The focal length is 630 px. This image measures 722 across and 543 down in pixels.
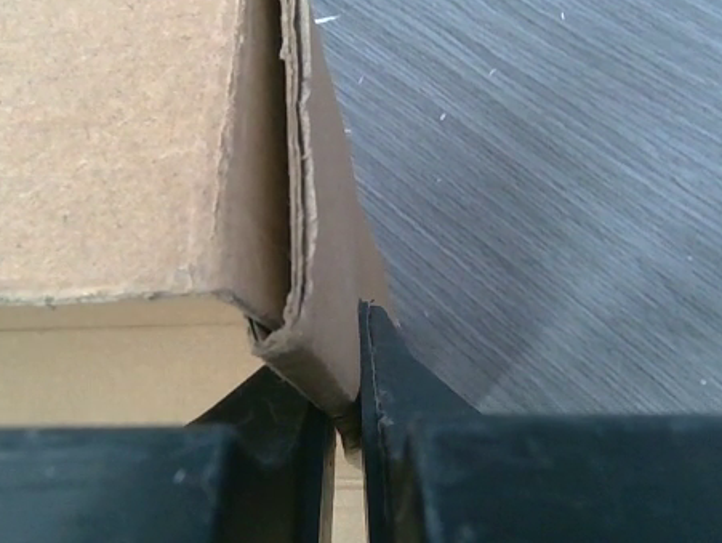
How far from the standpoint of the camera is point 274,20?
0.084 metres

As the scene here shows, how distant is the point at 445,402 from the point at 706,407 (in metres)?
0.165

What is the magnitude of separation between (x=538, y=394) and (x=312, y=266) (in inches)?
6.84

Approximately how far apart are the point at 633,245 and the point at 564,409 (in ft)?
0.210

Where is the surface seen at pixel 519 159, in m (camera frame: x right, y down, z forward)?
(0.063, -0.044, 0.248)

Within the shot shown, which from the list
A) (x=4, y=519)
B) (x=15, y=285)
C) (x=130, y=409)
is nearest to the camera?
(x=4, y=519)

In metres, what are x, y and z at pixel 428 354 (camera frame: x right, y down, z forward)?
(0.026, 0.032, 0.246)

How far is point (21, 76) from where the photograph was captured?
2.84 inches

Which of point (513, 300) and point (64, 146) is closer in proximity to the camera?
point (64, 146)

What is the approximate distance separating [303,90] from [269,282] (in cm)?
2.8

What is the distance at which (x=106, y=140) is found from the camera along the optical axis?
2.62 inches

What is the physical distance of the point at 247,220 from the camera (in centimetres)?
6.7

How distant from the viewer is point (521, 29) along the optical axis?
0.842 feet

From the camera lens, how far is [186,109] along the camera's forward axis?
0.067 m

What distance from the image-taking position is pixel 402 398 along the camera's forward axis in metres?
0.089

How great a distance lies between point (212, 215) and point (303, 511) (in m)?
0.036

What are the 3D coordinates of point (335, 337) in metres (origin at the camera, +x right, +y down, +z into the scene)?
(-0.004, 0.009, 0.090)

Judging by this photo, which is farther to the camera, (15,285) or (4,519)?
(15,285)

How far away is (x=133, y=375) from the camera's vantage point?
0.822 feet

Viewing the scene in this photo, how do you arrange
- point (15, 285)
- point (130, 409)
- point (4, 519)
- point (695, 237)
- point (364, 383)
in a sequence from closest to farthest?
1. point (4, 519)
2. point (15, 285)
3. point (364, 383)
4. point (695, 237)
5. point (130, 409)

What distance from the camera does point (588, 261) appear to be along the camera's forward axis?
23.3 cm

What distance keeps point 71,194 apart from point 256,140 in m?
0.021

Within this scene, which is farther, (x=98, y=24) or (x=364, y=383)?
(x=364, y=383)
